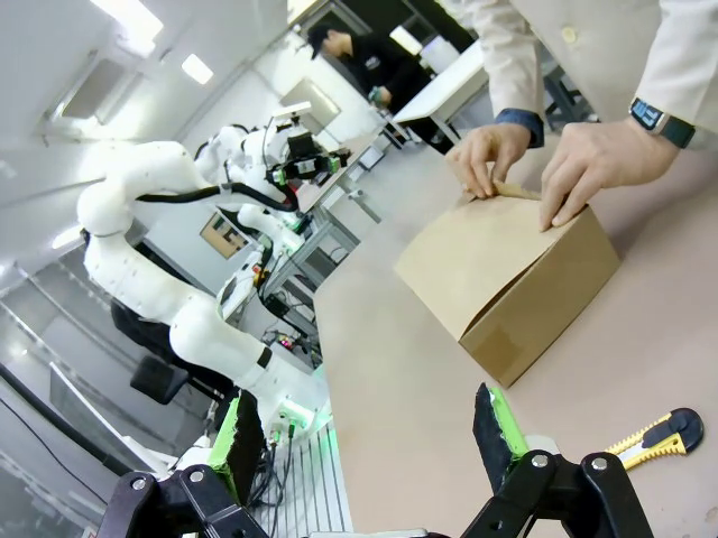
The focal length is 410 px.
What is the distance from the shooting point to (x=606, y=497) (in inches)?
2.99

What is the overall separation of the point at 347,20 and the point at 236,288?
16.441 ft

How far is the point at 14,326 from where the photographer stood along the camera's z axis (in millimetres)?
2500

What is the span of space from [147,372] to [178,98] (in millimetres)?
3087

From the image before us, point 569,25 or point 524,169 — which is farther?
point 524,169

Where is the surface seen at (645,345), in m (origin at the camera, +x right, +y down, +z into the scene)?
(0.250, 0.058, 0.292)

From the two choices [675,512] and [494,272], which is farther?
[494,272]

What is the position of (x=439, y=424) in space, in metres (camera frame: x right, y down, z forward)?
(0.091, 0.163, 0.436)

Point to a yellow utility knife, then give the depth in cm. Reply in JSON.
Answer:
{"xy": [656, 438], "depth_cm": 22.3}

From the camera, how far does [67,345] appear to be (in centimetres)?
299.2

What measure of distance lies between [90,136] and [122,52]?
86.3 centimetres

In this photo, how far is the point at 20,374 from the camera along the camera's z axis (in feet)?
7.569

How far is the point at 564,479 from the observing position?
0.090 m

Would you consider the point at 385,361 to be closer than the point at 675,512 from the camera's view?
No

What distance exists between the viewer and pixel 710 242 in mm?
282

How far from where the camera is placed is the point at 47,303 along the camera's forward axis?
305.6 cm

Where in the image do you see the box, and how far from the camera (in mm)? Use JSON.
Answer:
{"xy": [505, 274], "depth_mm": 373}

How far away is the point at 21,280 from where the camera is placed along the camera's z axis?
2.869 m

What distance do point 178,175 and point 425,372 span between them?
0.639 meters
